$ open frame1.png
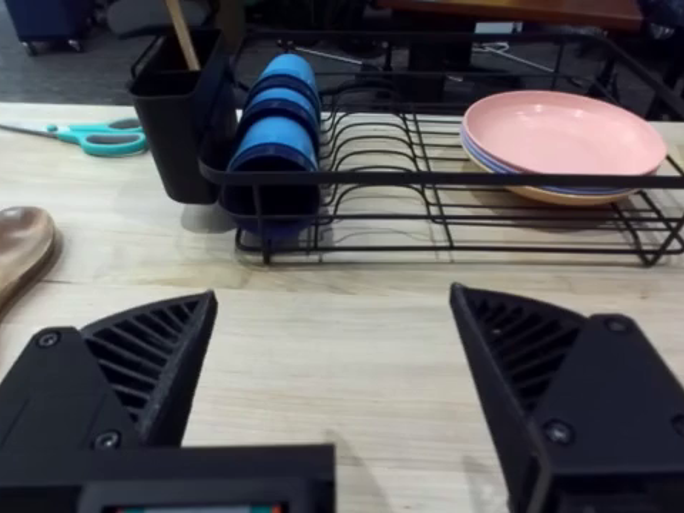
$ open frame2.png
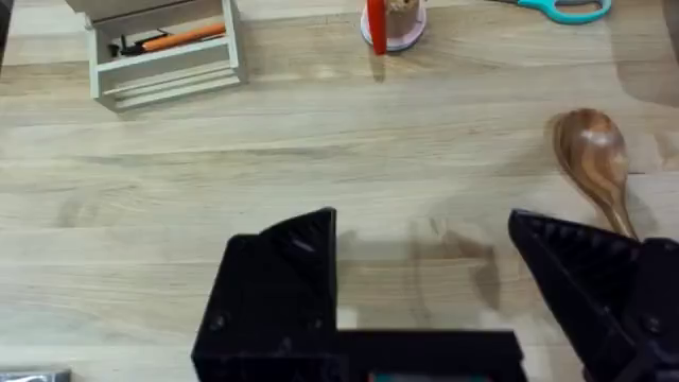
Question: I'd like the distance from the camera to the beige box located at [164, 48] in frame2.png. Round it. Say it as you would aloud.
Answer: Fifty-one centimetres.

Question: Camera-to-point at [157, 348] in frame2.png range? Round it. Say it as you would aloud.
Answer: Forty-four centimetres.

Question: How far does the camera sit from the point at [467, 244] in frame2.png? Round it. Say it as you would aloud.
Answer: Forty-three centimetres.

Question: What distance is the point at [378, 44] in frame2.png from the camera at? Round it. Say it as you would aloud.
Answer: Forty centimetres.

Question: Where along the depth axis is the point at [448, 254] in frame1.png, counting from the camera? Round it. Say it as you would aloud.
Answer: Forty-four centimetres.

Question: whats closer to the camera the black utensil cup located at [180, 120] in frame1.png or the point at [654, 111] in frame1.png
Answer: The black utensil cup located at [180, 120] in frame1.png.

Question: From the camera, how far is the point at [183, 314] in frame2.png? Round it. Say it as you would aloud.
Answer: Forty-four centimetres.

